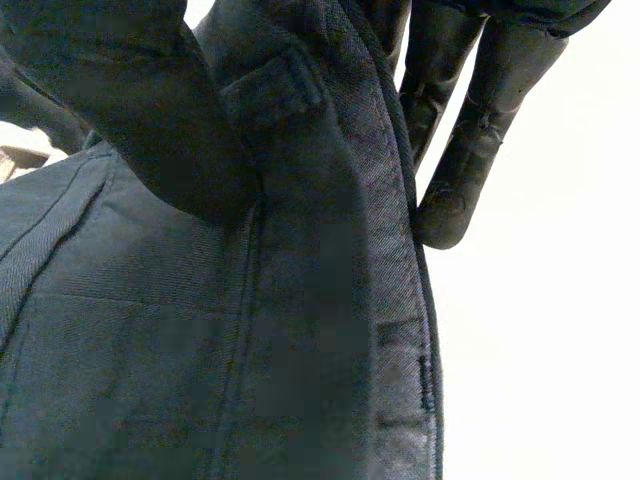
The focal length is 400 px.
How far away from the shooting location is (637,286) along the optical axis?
47.0 cm

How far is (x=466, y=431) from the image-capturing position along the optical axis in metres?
0.555

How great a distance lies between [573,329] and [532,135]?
0.272m

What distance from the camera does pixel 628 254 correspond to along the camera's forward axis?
1.573 ft

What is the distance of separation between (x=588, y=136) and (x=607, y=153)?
3.3 cm

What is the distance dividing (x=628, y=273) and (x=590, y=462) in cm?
23.3

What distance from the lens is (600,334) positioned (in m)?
0.483

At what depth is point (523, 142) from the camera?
56.8cm

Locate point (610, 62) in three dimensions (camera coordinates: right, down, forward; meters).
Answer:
(0.392, -0.232, 0.520)

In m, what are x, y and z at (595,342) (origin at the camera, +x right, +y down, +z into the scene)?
(0.347, 0.132, 0.486)

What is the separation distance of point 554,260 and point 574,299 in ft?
0.180

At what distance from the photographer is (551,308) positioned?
1.698ft

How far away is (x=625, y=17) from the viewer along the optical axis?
0.518 meters

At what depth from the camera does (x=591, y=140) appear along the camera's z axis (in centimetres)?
51.9

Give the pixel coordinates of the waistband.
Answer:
(394, 200)
